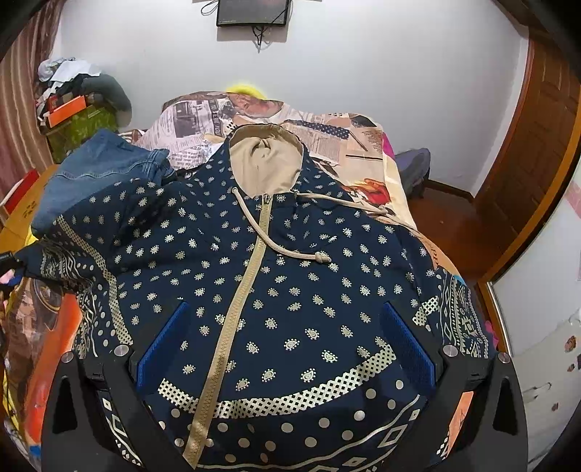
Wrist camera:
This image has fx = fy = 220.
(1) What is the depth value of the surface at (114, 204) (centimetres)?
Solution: Approximately 21.4 centimeters
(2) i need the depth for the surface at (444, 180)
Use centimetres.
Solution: Approximately 156.1 centimeters
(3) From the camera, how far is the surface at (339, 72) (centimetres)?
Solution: Approximately 105.0 centimeters
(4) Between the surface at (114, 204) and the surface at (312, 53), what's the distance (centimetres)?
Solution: Approximately 135.6 centimeters
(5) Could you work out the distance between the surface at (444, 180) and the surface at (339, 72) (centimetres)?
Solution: Approximately 130.2 centimeters
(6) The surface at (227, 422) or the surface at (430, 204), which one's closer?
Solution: The surface at (227, 422)
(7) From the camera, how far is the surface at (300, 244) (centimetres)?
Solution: Approximately 25.8 centimeters
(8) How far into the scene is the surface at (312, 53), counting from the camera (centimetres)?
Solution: Approximately 97.1 centimeters
